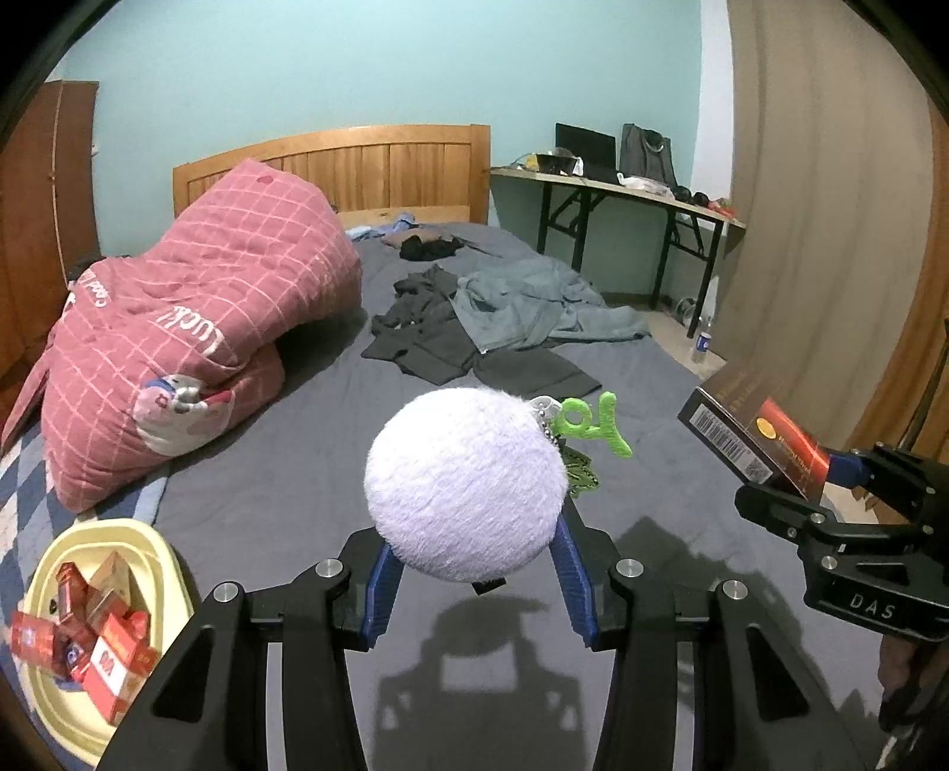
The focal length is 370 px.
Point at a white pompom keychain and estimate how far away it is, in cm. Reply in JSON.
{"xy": [466, 475], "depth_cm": 8.3}
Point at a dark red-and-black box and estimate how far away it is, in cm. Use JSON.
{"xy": [733, 413], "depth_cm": 14.5}
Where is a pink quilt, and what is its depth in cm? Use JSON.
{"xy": [261, 252], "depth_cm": 39.9}
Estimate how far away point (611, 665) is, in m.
0.203
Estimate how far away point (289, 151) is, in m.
1.088
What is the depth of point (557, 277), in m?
0.811
